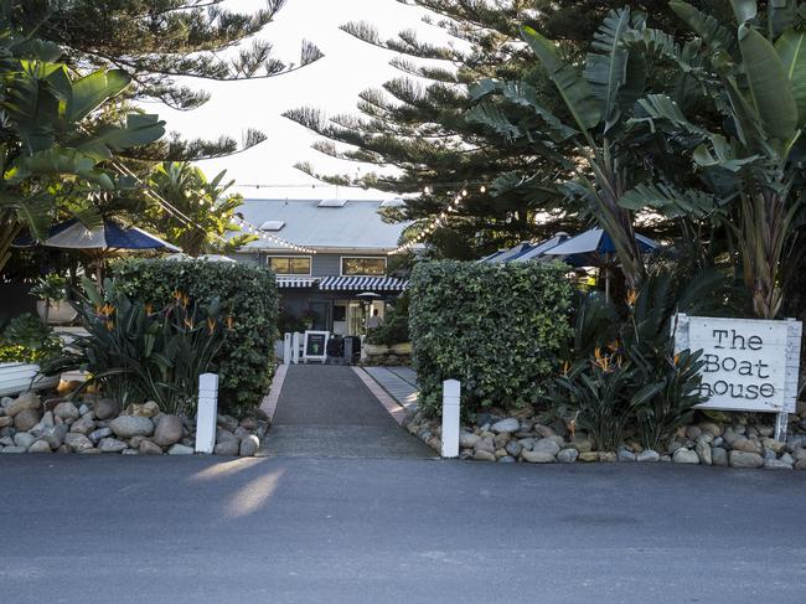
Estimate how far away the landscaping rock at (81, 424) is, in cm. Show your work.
Edge pixels: (69, 432), (93, 417)
True span ≈ 27.9 cm
Apparent span = √((93 - 69)² + (432 - 417)²) = 28 px
Focal length ≈ 870 px
Depth = focal length × true span / apparent span = 870 × 27.9 / 28 = 866.9 cm
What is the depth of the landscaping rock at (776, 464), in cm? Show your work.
Edge pixels: (764, 465), (792, 465)
True span ≈ 28.6 cm
Apparent span = 792 - 764 = 28 px
Depth = focal length × true span / apparent span = 870 × 28.6 / 28 = 888.6 cm
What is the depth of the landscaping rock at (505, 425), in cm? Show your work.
Edge pixels: (491, 425), (520, 425)
True span ≈ 29.5 cm
Apparent span = 520 - 491 = 29 px
Depth = focal length × true span / apparent span = 870 × 29.5 / 29 = 885.0 cm
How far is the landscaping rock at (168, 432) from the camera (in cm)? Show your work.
Edge pixels: (165, 414), (165, 447)
True span ≈ 32.8 cm
Apparent span = 447 - 414 = 33 px
Depth = focal length × true span / apparent span = 870 × 32.8 / 33 = 864.7 cm
